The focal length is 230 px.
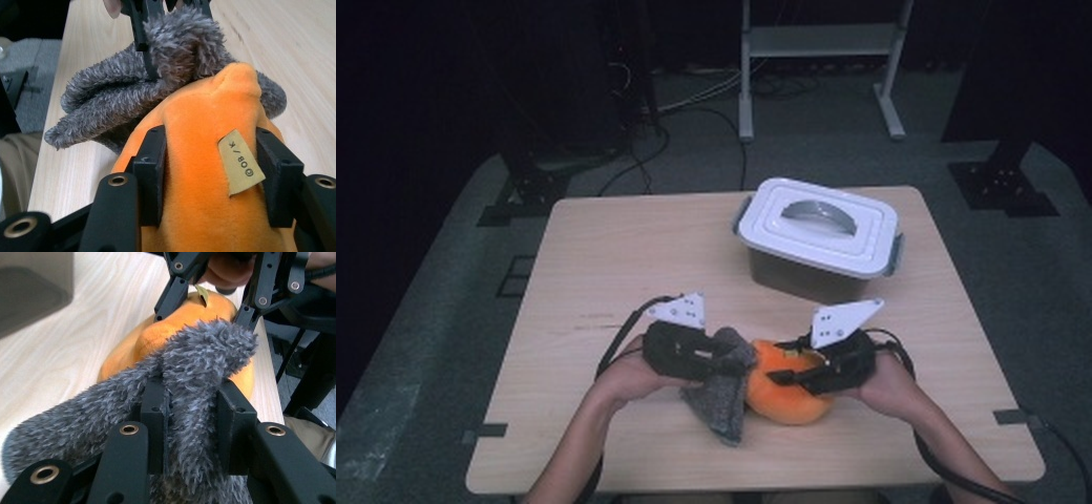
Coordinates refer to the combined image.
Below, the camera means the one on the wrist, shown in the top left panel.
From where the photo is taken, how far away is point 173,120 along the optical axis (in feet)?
0.297

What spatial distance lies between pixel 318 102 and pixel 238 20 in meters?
0.202

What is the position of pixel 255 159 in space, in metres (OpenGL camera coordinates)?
(0.033, -0.012, -0.083)

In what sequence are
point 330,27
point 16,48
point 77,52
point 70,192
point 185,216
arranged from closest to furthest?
point 185,216
point 70,192
point 77,52
point 330,27
point 16,48

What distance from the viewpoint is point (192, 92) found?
100mm

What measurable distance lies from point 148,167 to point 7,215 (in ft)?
0.958

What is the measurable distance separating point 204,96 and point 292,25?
36.4 centimetres

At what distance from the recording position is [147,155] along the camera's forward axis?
0.074 m

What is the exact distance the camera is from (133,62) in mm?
125

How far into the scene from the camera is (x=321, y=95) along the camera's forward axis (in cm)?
26.1

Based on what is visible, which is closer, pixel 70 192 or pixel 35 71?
pixel 70 192

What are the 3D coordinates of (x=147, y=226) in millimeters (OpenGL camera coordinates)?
(-6, -32, -73)

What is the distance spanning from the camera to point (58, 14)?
116.6 centimetres

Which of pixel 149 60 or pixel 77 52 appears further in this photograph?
pixel 77 52

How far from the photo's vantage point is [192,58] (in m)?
0.109

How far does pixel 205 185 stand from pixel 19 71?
5.076ft

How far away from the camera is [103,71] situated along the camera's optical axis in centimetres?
12.9
